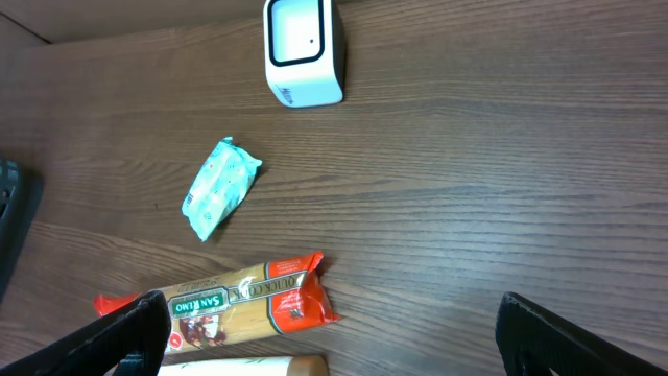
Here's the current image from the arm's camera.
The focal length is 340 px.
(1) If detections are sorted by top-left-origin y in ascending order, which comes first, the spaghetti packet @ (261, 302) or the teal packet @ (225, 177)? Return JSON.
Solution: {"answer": "the teal packet"}
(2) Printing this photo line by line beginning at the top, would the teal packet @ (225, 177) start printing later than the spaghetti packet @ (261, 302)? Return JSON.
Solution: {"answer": "no"}
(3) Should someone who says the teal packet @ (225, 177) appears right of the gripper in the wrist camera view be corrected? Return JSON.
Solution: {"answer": "yes"}
